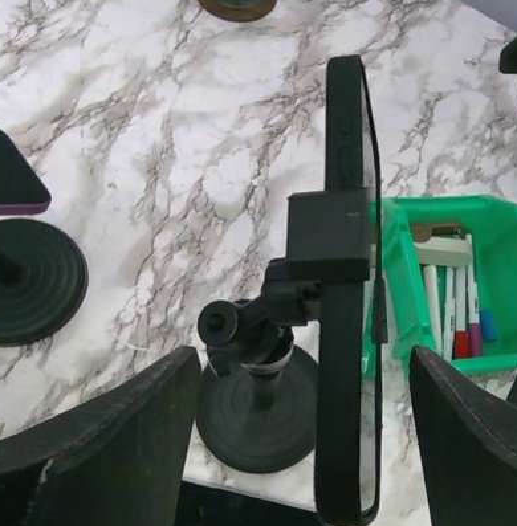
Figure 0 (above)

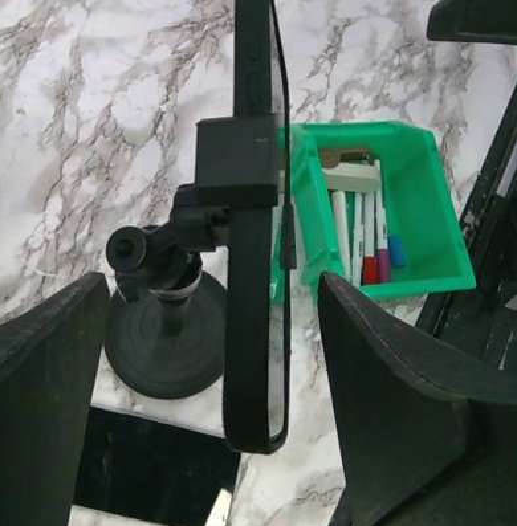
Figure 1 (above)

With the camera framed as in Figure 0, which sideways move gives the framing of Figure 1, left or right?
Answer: Right
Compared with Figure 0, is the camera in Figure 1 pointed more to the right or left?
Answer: Right
